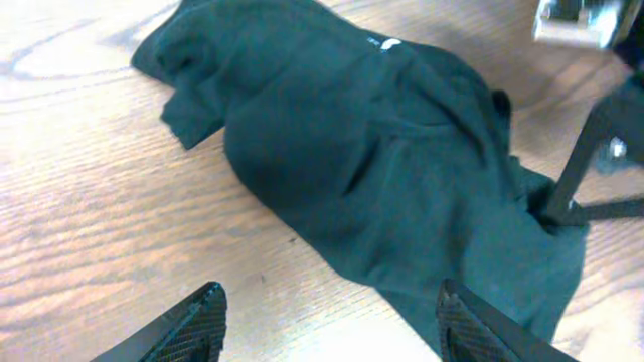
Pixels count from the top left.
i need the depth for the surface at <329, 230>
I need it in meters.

0.260 meters.

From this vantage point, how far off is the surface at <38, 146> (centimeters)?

29.4 centimeters.

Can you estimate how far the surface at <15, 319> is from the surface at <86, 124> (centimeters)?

16.9 centimeters.

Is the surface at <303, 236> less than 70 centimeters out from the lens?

Yes.

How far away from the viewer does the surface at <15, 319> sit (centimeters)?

24.5 centimeters.

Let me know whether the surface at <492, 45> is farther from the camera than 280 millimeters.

Yes.

